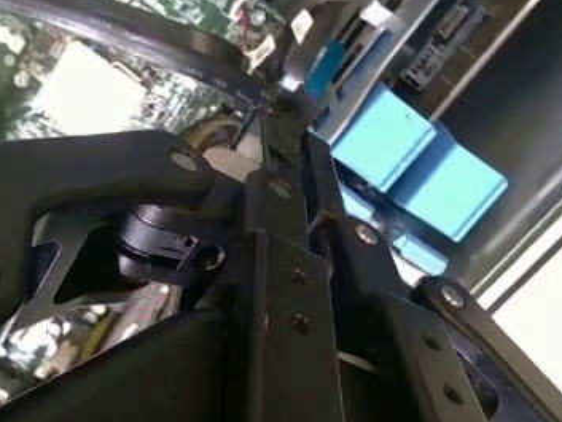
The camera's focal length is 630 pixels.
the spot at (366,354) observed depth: 0.097 meters
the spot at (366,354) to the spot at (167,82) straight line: 0.250 meters
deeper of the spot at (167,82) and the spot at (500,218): The spot at (167,82)
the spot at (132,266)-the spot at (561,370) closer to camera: The spot at (132,266)
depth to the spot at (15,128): 0.331 meters
